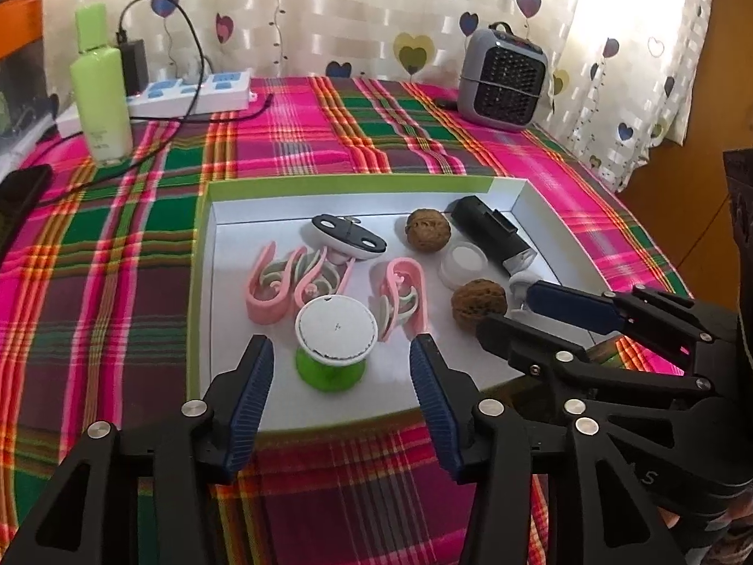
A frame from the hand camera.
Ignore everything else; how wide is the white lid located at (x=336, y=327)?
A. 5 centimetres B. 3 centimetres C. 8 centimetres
B
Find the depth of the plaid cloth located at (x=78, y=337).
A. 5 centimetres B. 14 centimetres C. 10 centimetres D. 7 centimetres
B
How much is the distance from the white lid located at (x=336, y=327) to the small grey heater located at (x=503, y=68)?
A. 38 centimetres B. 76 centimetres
A
